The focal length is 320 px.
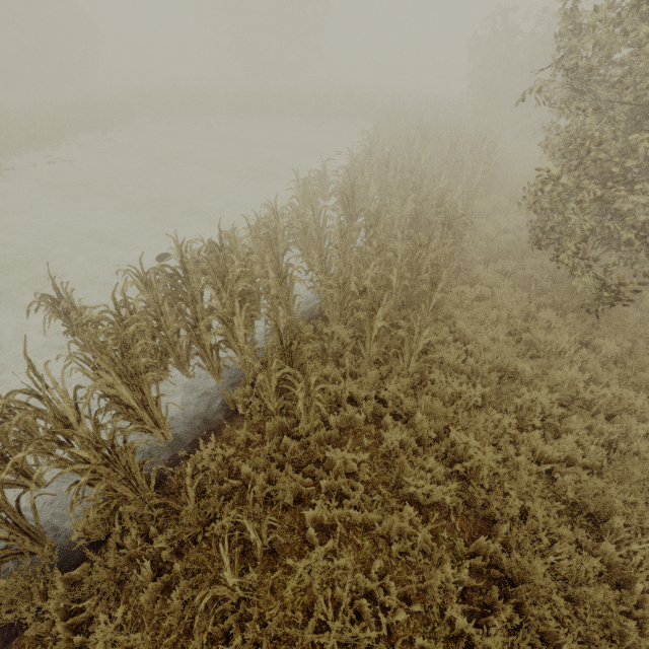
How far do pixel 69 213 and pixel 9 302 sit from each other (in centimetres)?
618

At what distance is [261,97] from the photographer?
25.8 meters

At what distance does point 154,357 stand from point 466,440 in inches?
193

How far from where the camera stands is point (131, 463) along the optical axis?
3.59 meters

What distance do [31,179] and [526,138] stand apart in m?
25.6

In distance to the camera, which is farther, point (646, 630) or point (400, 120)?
point (400, 120)

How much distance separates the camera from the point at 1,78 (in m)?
27.2

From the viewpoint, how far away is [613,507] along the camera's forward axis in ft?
12.5

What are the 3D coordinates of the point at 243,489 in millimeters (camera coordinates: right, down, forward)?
(-1082, 2212, 4355)

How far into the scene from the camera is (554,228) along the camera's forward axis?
606cm

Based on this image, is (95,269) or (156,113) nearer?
(95,269)

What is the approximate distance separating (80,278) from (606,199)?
40.6 feet

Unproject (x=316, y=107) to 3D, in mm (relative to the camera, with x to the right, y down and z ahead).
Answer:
(-619, -17618, 26406)

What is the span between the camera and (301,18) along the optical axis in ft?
105

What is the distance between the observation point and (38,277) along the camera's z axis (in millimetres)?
9281

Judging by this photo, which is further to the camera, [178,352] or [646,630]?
[178,352]

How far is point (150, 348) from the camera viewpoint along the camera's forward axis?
5.48 m

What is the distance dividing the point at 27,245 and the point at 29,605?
11.5 metres

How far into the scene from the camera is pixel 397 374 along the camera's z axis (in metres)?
5.63

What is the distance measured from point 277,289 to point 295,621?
15.0 ft

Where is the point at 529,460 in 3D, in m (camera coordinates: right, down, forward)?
(2.68, 1.78, 4.24)

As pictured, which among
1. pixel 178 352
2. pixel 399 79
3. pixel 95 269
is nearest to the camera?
pixel 178 352

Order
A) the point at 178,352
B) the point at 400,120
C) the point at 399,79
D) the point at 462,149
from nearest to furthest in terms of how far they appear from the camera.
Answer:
the point at 178,352 → the point at 462,149 → the point at 400,120 → the point at 399,79
